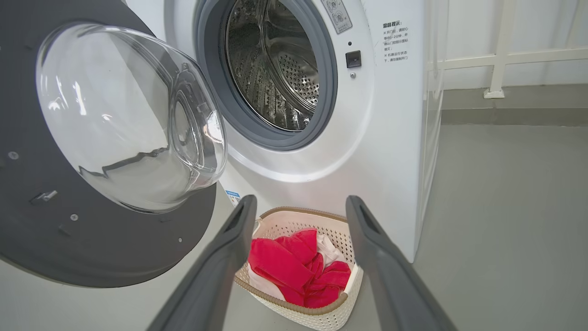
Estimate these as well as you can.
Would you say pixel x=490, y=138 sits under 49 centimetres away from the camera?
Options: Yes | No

No

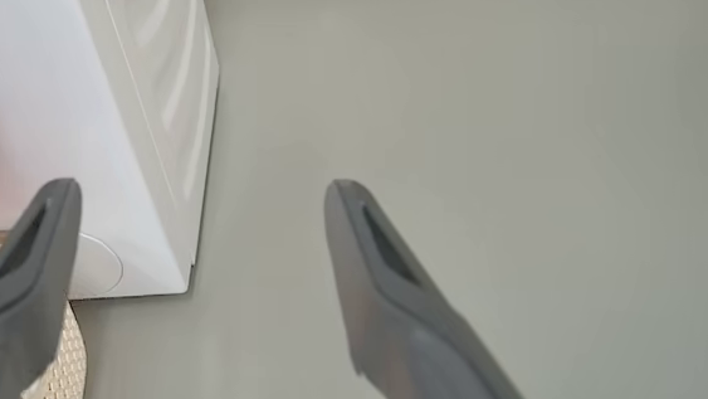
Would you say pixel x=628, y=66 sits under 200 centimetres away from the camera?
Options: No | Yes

Yes

